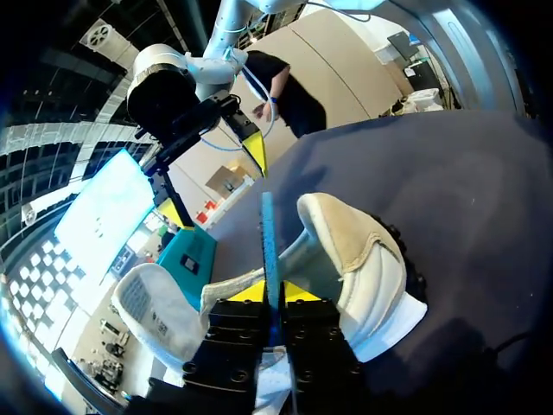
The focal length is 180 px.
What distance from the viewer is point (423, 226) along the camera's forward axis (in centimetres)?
14.1

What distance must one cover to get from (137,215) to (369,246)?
160.8 cm

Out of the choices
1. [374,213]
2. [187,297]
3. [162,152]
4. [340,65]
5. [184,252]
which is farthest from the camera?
[340,65]

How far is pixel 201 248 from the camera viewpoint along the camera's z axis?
0.554m

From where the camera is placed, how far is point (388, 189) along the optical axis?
21.6 centimetres

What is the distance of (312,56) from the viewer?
163.1cm

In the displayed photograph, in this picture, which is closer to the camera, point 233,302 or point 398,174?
point 233,302

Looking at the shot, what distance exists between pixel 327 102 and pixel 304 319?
241.3cm

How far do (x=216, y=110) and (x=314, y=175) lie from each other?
323mm

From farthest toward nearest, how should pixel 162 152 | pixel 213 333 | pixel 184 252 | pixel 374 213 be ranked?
pixel 184 252, pixel 374 213, pixel 162 152, pixel 213 333

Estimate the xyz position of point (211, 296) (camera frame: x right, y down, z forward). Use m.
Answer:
(-0.048, 0.064, 0.121)

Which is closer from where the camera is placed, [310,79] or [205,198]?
[310,79]

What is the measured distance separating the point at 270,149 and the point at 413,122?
191.4 centimetres

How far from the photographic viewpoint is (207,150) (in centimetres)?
202.3

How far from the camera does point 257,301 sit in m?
0.086

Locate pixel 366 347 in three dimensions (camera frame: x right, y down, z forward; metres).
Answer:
(0.062, 0.092, 0.086)

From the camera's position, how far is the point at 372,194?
23.7 cm

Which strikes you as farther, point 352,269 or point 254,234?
point 254,234

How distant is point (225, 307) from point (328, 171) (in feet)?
1.249

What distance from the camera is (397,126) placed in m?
0.298

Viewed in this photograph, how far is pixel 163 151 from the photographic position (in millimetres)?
172

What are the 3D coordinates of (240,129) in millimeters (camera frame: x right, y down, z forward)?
(-32, -78, 158)

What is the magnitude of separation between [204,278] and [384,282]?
458mm
